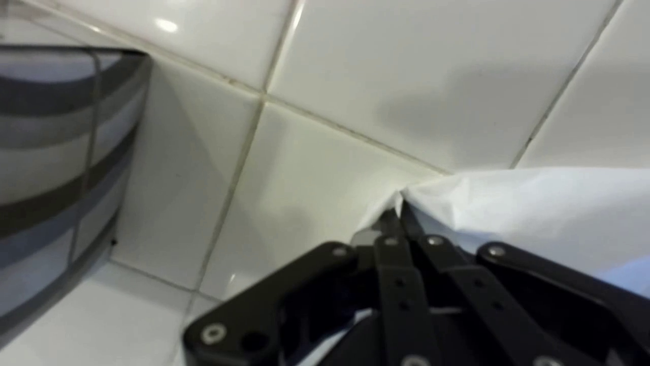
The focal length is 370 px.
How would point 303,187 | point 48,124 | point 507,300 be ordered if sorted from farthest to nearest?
point 303,187, point 48,124, point 507,300

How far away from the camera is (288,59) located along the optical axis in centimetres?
15.4

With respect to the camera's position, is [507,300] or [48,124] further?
[48,124]

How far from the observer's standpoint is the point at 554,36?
0.143m

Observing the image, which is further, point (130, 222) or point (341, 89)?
point (130, 222)

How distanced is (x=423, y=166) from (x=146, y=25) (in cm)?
13.1

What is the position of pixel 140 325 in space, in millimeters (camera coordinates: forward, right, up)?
(209, -104, -79)

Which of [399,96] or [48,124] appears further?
[399,96]

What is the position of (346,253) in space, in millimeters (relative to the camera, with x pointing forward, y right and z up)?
(120, 6, -22)

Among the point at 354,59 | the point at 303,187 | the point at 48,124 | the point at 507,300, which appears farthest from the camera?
the point at 303,187

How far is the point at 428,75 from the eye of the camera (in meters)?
0.152

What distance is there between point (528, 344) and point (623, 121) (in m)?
0.125

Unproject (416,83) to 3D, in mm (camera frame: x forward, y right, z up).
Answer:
(153, 37, 41)

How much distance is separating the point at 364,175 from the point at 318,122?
32 mm

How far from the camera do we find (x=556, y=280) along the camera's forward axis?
0.106m

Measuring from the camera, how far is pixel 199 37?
0.505 feet

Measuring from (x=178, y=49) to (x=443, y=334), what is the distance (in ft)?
0.477

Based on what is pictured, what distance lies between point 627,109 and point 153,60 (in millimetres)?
196

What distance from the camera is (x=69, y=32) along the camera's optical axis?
15.1cm

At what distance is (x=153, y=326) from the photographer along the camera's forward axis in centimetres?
20.9

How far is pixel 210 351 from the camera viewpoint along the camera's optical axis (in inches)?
3.20

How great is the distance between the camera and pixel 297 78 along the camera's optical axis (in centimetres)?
15.6

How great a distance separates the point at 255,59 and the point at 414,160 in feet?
0.264
